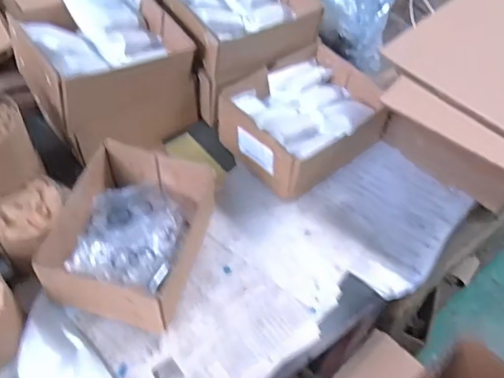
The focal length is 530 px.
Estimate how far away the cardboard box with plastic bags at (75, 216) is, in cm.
63.3
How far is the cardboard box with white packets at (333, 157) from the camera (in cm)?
75.2
